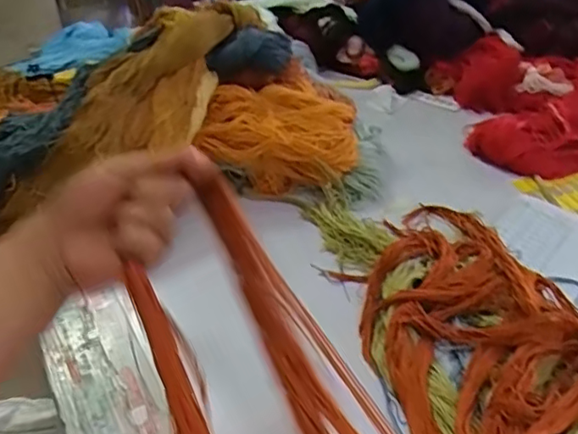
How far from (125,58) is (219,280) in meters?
0.277

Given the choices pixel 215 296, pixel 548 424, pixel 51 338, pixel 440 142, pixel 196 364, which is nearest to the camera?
pixel 196 364

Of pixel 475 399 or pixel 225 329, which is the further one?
pixel 225 329

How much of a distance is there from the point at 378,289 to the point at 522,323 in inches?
5.39

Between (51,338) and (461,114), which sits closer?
(51,338)

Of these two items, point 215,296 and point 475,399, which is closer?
point 475,399

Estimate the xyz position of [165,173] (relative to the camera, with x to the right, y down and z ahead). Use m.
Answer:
(-0.084, -0.030, 0.393)

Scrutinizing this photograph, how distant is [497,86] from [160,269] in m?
0.549

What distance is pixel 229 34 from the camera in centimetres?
71.7

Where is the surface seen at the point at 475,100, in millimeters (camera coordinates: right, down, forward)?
(273, -171, 849)

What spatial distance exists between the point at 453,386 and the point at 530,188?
0.320m

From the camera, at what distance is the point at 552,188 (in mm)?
698

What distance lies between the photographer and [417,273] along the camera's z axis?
55.9 centimetres

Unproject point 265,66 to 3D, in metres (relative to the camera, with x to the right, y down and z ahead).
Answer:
(-0.029, -0.188, 0.721)

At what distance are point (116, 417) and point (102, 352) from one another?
0.076 m

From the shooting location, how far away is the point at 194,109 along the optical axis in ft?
2.247

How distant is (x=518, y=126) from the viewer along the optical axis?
72.9cm

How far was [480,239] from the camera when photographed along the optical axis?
0.609m

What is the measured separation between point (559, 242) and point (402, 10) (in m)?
0.484

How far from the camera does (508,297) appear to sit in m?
0.531

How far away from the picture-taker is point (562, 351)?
1.570 ft

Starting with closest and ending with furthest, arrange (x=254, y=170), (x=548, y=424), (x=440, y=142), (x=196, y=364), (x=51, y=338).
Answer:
(x=196, y=364), (x=548, y=424), (x=51, y=338), (x=254, y=170), (x=440, y=142)

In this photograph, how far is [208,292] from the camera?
609 millimetres
